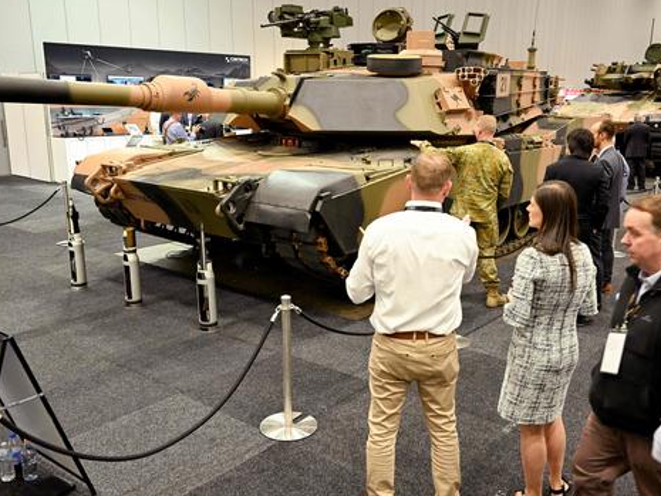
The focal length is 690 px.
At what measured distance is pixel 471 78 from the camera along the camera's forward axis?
7.69 meters

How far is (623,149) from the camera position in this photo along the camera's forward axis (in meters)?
14.0

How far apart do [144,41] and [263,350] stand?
1325 cm

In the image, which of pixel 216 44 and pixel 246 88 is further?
pixel 216 44

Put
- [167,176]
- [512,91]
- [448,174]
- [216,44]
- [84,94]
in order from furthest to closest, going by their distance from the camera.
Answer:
[216,44] > [512,91] > [167,176] > [84,94] > [448,174]

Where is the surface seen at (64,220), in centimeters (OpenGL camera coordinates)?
(-448, 46, -1175)

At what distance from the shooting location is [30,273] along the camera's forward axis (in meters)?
8.48

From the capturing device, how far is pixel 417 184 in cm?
307

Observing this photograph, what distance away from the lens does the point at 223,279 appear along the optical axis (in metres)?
8.06

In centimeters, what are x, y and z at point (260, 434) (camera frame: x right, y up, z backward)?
(-45, -121, -447)

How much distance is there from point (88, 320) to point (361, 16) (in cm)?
1727

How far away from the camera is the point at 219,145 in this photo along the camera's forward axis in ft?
27.5

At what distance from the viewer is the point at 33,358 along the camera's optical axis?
5.87m

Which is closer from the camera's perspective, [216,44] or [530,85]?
[530,85]

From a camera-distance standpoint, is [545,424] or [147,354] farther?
[147,354]

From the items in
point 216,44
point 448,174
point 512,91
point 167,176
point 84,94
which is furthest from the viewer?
point 216,44

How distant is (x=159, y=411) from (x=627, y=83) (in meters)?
15.5

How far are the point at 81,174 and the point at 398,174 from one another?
13.4 feet

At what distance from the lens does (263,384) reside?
525cm

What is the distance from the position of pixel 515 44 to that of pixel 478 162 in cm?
2307

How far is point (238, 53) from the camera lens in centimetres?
1896

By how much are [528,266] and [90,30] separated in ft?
51.0

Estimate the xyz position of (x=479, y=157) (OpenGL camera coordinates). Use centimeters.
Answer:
(141, 86, -640)
